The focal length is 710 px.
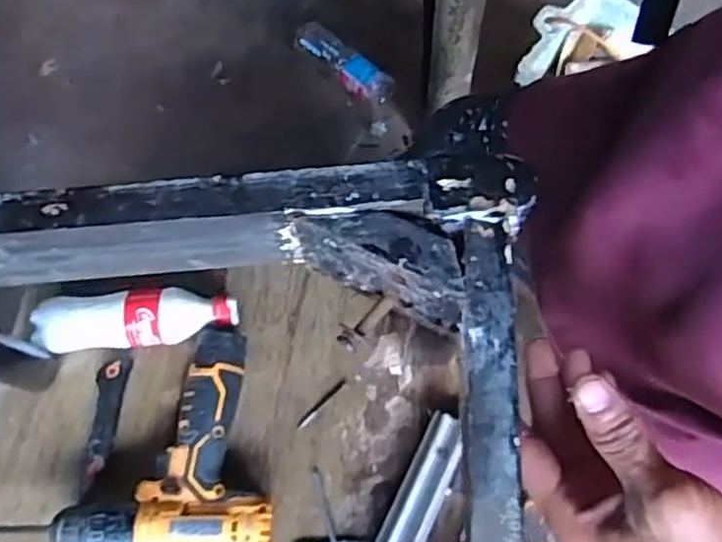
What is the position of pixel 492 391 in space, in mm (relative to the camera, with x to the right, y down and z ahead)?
(57, 51, 313)

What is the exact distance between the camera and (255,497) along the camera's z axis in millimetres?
683

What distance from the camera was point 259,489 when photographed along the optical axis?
71.4cm

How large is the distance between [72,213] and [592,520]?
0.945 feet

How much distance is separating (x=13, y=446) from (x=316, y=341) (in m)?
0.309

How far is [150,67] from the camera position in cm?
143.1

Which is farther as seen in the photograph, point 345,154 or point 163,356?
point 345,154

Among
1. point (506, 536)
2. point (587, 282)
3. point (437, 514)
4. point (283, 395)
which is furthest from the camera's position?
point (283, 395)

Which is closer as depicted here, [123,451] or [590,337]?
[590,337]

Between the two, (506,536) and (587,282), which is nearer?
(506,536)

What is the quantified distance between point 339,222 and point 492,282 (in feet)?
0.257

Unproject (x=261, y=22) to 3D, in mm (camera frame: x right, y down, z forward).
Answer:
(-210, -530, 1471)

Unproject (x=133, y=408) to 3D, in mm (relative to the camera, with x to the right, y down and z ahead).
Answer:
(-226, 133, 757)

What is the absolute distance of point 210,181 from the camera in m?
0.350

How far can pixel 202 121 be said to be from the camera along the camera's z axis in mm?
1372

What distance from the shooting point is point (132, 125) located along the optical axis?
137.1 centimetres

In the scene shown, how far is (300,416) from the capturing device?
737 millimetres

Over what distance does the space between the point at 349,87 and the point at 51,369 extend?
0.822 meters

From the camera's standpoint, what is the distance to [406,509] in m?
0.679

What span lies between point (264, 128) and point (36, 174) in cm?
41.3

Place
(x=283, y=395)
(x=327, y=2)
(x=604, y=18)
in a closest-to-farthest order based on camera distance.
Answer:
(x=283, y=395), (x=604, y=18), (x=327, y=2)

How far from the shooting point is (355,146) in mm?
1359

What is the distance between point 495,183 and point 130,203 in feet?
0.579
